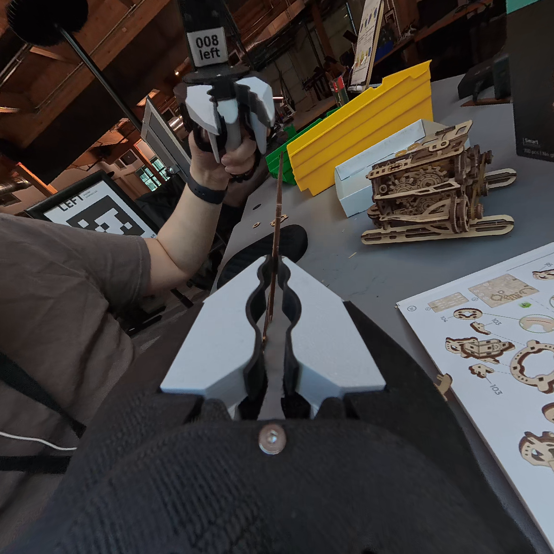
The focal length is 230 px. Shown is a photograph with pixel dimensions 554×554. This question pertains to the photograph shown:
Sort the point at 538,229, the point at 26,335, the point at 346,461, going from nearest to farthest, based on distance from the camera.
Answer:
the point at 346,461 < the point at 538,229 < the point at 26,335

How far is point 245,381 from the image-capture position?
0.07 metres

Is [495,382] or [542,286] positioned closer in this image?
[495,382]

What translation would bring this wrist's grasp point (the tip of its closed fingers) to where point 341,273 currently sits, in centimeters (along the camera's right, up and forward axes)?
(8.0, -0.9, 13.0)

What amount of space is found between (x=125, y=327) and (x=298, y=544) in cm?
337.4

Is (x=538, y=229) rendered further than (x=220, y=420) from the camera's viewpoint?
Yes

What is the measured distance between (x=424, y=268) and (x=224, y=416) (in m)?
0.23

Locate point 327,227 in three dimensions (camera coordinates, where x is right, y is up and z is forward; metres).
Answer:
(0.085, 0.082, 0.389)

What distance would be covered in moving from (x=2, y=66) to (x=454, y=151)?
5032 mm

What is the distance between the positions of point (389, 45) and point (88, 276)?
181.72 inches

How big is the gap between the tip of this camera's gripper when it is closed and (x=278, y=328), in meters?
0.14

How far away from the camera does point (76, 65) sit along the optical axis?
151.50 inches

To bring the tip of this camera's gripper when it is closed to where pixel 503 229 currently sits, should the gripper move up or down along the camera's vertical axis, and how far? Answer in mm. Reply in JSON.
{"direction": "up", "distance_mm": 26}

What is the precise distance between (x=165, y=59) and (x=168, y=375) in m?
5.93

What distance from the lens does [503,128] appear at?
0.32 meters

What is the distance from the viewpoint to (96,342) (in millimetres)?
305

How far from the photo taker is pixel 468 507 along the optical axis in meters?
0.04

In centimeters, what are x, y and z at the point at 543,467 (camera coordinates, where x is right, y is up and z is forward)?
(11.0, -7.9, 9.6)

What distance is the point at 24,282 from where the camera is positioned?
273 millimetres

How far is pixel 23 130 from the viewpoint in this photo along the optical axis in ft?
13.82

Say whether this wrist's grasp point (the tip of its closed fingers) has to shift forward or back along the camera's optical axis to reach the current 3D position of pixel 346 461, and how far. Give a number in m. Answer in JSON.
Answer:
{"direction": "back", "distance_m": 0.106}

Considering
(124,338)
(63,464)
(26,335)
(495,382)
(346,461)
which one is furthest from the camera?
(124,338)

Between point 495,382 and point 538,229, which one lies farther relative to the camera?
point 538,229

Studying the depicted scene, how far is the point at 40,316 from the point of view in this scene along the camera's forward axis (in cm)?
26.8

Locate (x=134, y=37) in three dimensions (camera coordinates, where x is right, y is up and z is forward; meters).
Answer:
(-2.358, 3.956, 3.842)

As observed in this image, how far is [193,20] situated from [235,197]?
81.5 cm

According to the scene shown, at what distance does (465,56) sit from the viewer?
223.6 centimetres
